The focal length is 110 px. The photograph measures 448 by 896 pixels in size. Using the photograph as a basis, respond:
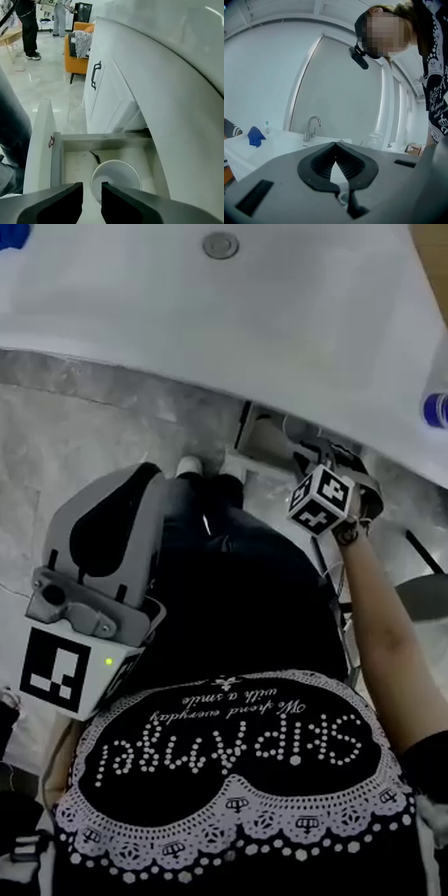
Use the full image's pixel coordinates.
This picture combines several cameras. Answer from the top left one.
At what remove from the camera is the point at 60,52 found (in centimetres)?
175.4

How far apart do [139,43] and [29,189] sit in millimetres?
248

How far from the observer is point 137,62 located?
17.8 cm

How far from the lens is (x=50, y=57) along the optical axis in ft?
5.067

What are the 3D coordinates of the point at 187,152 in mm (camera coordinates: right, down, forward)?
(73, 34, 86)

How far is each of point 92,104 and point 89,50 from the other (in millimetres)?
700

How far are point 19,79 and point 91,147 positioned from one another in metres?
1.500

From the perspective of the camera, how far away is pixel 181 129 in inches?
3.81

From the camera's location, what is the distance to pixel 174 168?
0.095m

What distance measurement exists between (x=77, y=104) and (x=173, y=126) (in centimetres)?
100.7

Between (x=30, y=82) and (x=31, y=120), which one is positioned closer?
(x=31, y=120)

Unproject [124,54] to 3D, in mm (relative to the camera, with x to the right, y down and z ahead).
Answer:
(29, -127, 227)

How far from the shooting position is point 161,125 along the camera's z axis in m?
0.123

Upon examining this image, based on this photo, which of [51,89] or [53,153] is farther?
[51,89]

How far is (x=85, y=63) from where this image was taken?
1049 millimetres

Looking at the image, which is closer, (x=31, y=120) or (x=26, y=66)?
(x=31, y=120)

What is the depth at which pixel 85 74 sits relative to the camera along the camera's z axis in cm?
140.8
